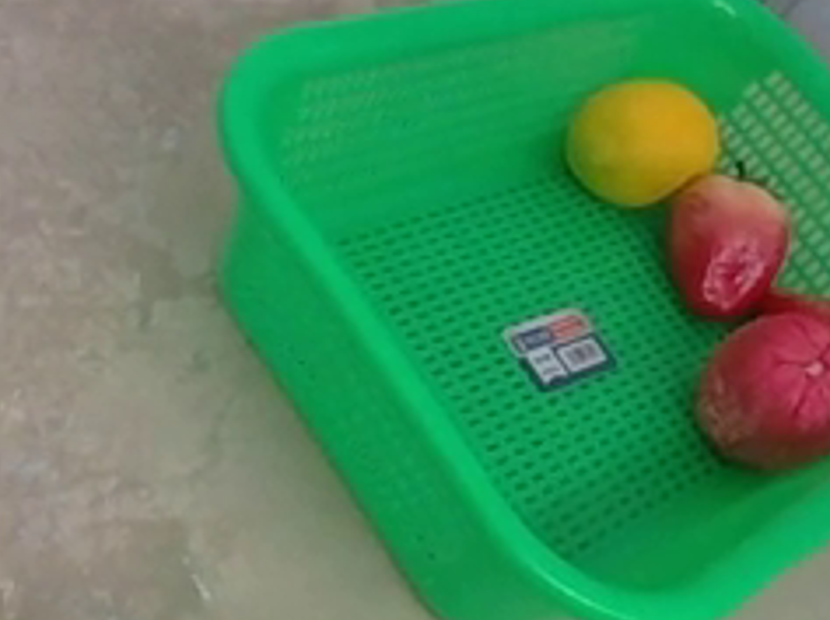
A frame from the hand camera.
Out of the lemon and the basket at (411, 208), which is larger in reality?
=> the basket
Imagine someone sliding the red fruit at (775, 408) over to the lemon. Right or left, in the image?
=> left
Is the basket at (411, 208) to the right of the lemon or to the left of it, in the image?
=> left
The basket at (411, 208) doesn't move. Which direction in the frame, up or down, does the red fruit at (775, 408) have to travel to reach it?
=> up
If the red fruit at (775, 408) were slid to the lemon, which way would it move in the image, down or up?
=> up
